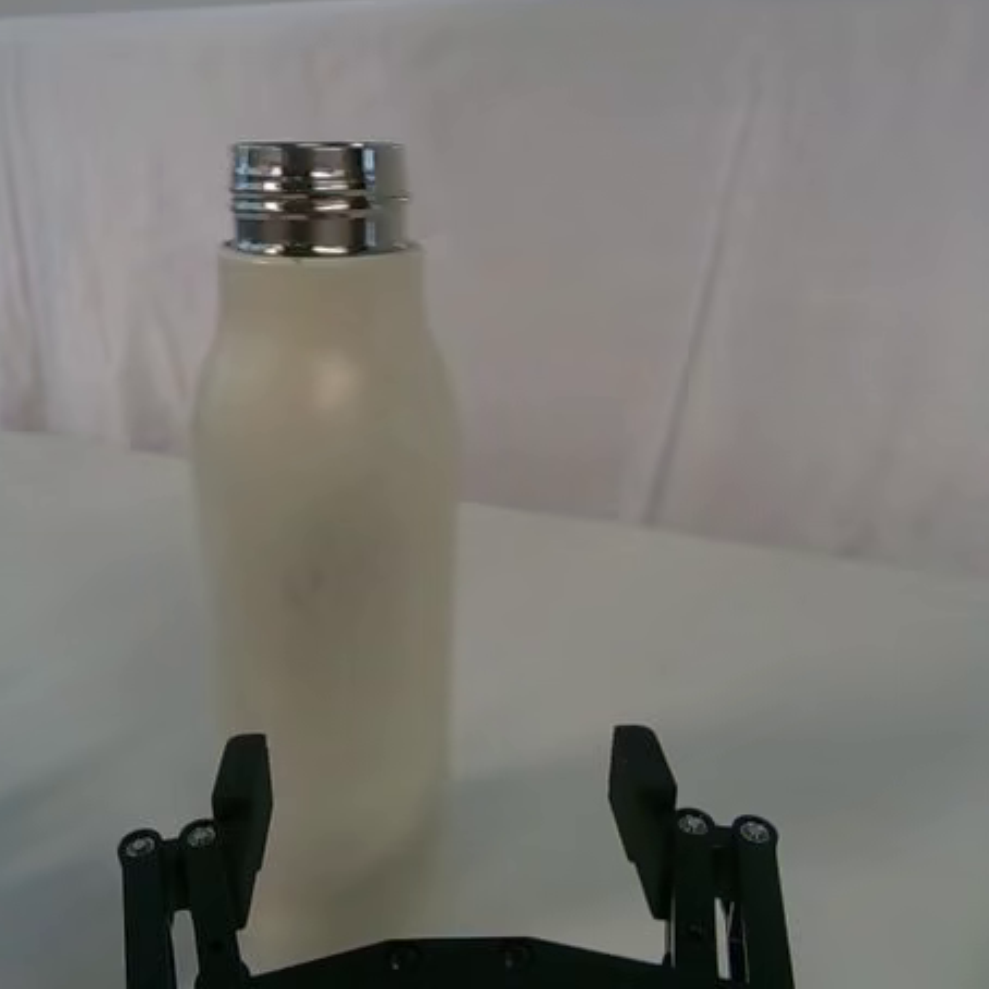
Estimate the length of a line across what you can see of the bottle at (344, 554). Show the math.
Physical size ≈ 5.9 cm
Edge pixels: (205, 554), (452, 554)
Size in the image = 452 - 205 = 247 px
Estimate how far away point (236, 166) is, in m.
0.174
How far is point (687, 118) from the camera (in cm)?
48.8
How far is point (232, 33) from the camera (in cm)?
58.0
